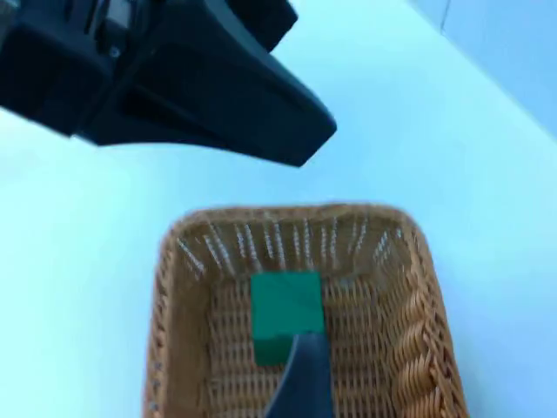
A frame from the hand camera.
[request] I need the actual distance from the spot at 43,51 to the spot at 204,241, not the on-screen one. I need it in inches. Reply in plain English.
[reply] A string stretched from the spot at 43,51 to the spot at 204,241 would measure 11.8 inches.
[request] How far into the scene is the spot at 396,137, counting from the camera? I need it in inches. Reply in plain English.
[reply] As far as I can tell, the spot at 396,137 is 20.5 inches from the camera.
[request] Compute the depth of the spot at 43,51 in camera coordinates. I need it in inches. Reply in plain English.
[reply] Relative to the camera, the spot at 43,51 sits at a depth of 4.2 inches.
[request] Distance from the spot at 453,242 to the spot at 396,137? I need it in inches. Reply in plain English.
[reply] The vector from the spot at 396,137 to the spot at 453,242 has a length of 4.9 inches.
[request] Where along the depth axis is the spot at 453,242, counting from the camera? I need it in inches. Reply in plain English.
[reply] The distance from the camera to the spot at 453,242 comes out to 18.0 inches.
